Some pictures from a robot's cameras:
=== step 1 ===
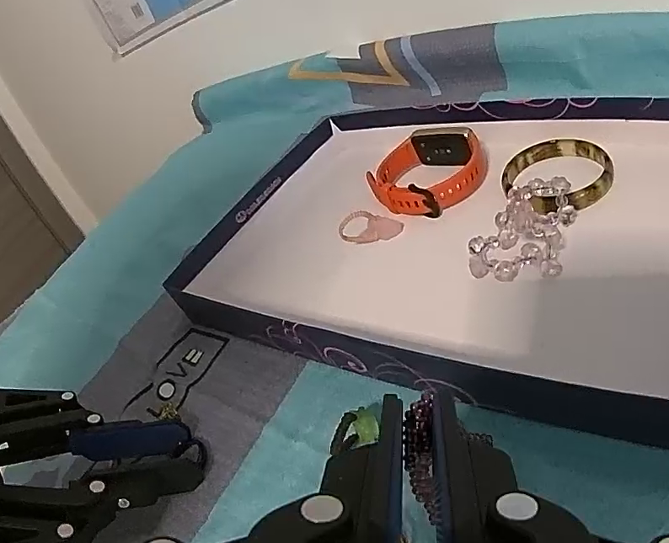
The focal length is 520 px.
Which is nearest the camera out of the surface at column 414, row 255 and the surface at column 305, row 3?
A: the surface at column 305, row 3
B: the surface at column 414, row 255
B
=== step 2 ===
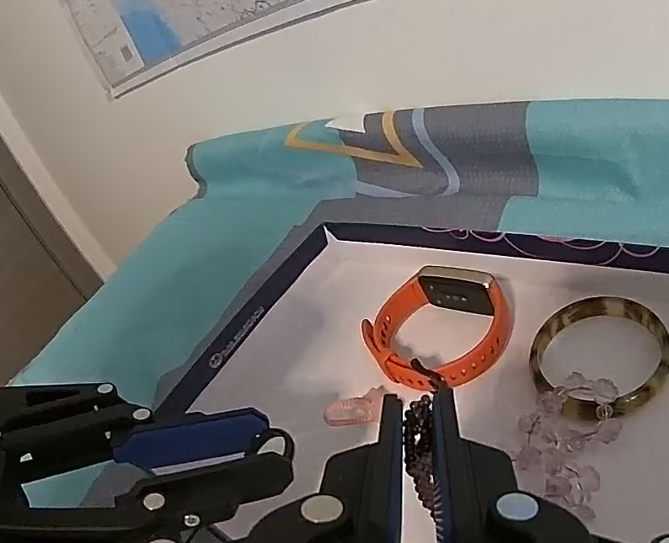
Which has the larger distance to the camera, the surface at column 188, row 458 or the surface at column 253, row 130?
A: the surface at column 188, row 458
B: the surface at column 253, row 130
B
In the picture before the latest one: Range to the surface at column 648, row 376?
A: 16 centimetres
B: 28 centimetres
A
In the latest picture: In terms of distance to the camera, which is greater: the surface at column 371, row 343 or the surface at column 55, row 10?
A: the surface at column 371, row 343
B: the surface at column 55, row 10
B
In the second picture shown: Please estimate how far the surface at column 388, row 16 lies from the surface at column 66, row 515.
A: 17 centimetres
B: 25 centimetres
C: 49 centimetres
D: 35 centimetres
D
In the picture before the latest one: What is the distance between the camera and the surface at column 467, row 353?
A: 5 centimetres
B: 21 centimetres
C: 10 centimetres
B
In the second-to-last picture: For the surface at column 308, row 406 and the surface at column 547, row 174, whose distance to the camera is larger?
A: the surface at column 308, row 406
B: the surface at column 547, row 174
B
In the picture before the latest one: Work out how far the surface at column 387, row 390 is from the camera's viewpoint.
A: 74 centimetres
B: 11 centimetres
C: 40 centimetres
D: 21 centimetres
D
